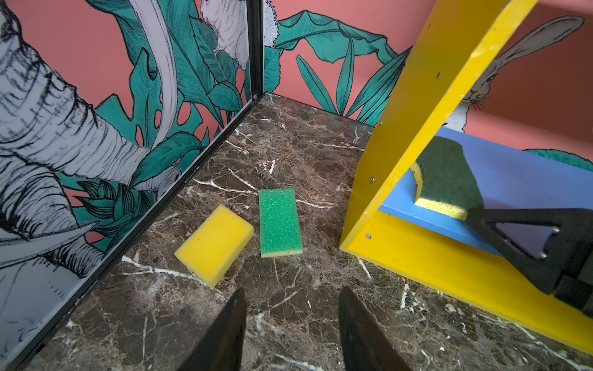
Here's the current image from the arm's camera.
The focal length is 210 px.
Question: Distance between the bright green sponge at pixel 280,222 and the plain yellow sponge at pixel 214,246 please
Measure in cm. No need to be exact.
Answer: 11 centimeters

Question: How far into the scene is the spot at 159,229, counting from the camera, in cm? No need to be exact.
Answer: 35 centimeters

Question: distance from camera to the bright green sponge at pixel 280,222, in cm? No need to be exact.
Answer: 36 centimeters

